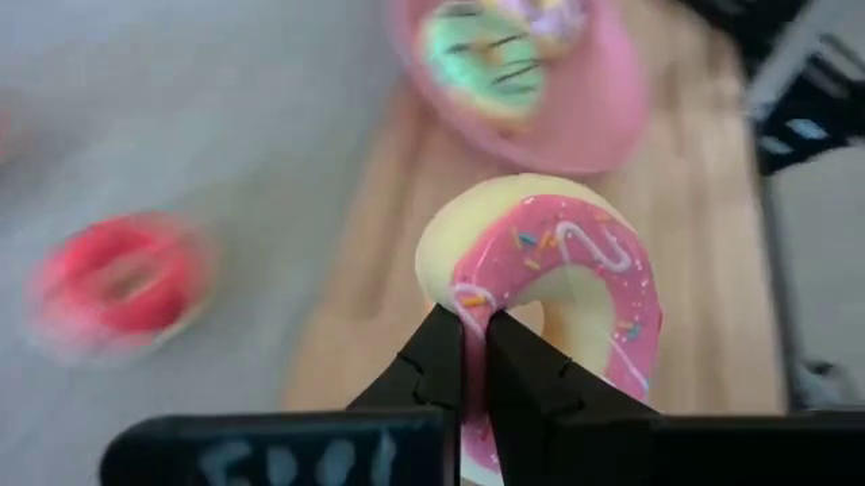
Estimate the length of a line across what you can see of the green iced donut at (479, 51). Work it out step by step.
Physical size ≈ 8.2 cm
Edge pixels: (426, 24), (541, 92)
Size in pixels = √((541 − 426)² + (92 − 24)²) = 134 px
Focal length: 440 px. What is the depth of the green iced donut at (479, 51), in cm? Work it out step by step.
Depth = focal length × physical size / size in pixels = 440 × 8.2 / 134 = 26.9 cm
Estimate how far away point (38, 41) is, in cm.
21.2
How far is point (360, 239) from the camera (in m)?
0.252
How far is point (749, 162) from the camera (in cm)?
46.0
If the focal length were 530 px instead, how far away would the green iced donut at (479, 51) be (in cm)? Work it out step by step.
Depth = focal length × physical size / size in pixels = 530 × 8.2 / 134 = 32.4 cm
